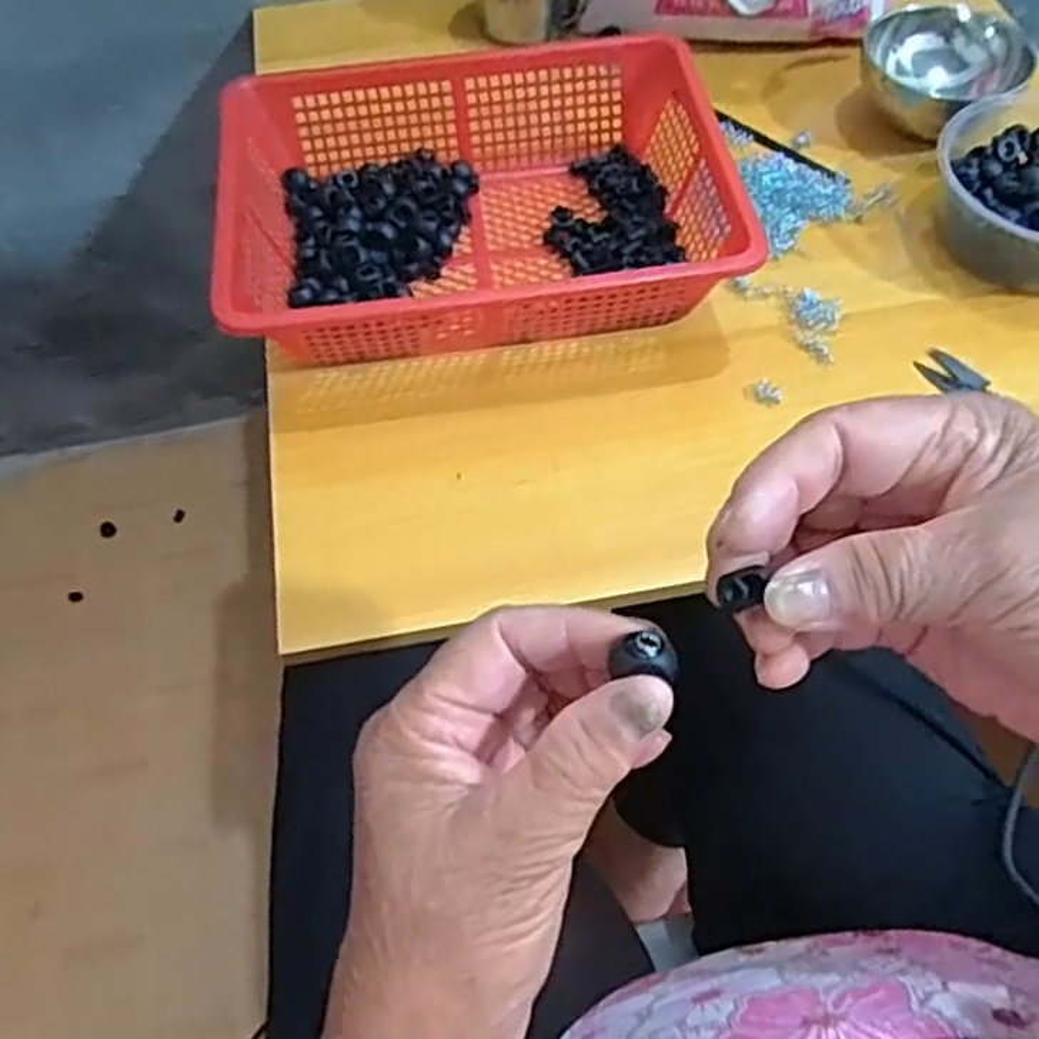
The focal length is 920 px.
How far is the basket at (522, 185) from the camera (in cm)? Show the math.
Edge pixels: (211, 279), (759, 220)
Actual span ~ 34.8 cm
Span in pixels = sqrt((759 - 211)**2 + (279 - 220)**2) = 551 px
Depth = focal length * actual span / span in pixels = 920 * 34.8 / 551 = 58.1 cm
